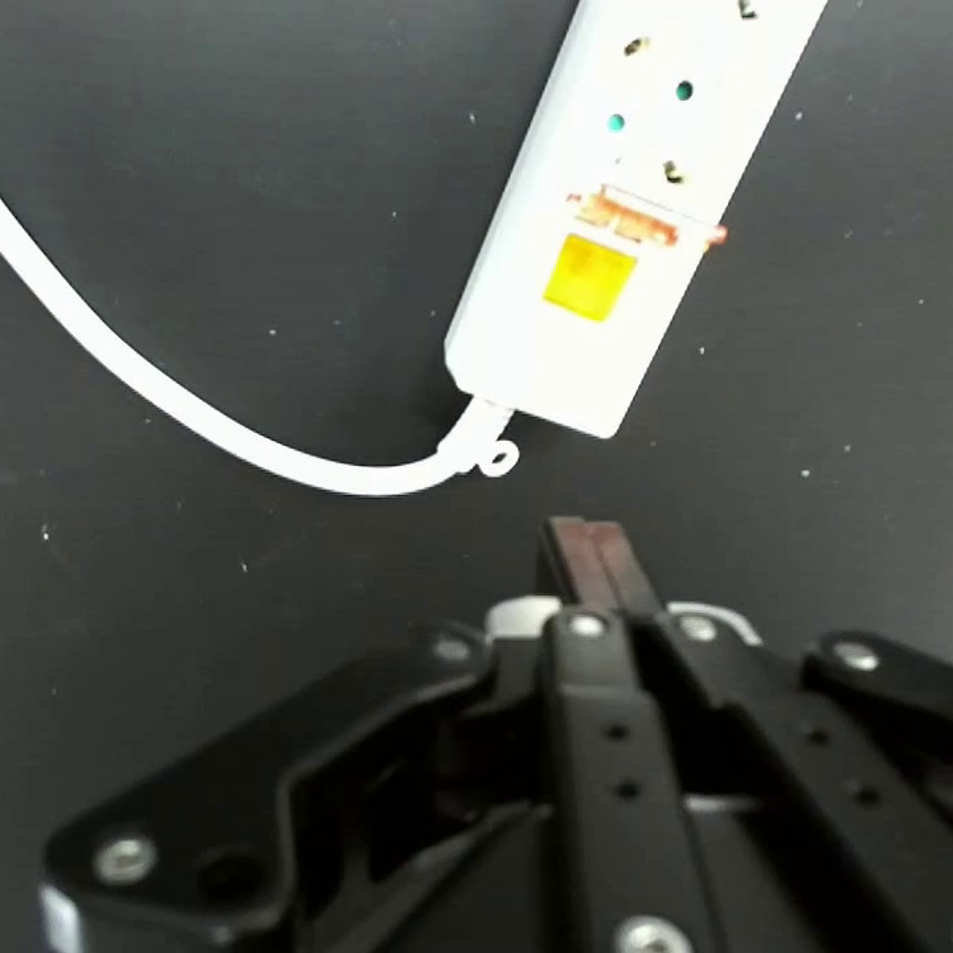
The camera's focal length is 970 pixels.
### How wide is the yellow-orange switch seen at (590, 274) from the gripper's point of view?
0.8 inches

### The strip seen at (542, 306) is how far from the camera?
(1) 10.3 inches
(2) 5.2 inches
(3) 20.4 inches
1

